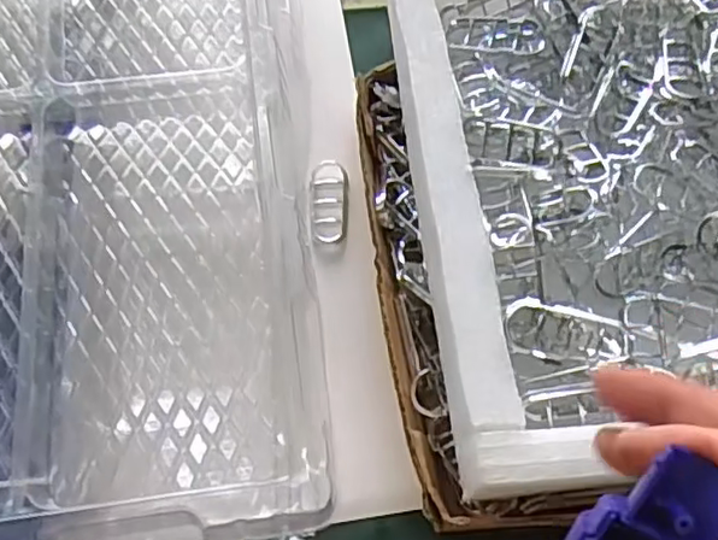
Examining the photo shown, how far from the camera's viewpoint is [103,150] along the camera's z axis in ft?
1.155

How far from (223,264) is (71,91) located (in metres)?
0.128

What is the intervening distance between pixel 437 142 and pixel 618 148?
0.286 ft

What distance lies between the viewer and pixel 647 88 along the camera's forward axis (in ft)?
1.161

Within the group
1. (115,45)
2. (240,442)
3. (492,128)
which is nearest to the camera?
(240,442)

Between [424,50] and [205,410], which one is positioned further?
[424,50]

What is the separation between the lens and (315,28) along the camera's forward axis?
45.9cm

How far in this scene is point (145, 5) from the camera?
1.275 ft

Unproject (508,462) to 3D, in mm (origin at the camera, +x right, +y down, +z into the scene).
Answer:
(56, 71, 269)

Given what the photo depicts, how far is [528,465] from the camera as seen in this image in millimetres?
267

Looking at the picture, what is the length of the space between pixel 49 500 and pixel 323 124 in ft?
0.819

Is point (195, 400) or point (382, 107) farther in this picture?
point (382, 107)

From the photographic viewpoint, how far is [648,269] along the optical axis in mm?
324

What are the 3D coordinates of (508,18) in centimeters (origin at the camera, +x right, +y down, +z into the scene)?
(7.6, -12.8, 36.9)

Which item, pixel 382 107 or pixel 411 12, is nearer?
pixel 411 12

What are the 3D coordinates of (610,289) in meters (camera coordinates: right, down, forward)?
(0.110, 0.009, 0.318)

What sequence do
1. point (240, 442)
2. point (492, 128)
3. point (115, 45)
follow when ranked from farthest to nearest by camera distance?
point (115, 45) → point (492, 128) → point (240, 442)

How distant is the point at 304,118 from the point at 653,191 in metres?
0.200

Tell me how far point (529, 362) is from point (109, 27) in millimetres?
277

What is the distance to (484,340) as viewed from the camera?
0.955 feet

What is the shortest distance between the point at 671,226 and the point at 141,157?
0.821 feet

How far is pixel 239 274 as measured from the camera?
12.90 inches

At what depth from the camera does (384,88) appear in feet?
1.298
